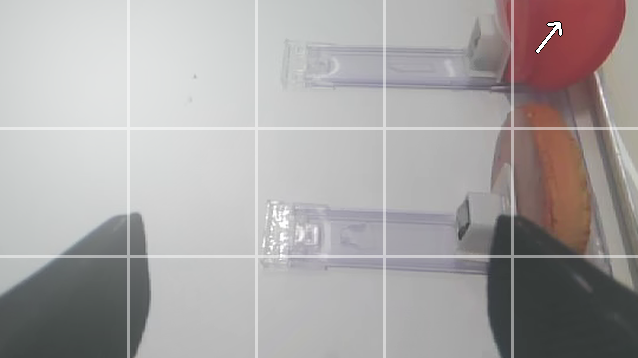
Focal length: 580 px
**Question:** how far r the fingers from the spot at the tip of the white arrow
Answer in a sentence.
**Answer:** From the end effector fingertips to the spot at the tip of the white arrow it is 0.290 metres.

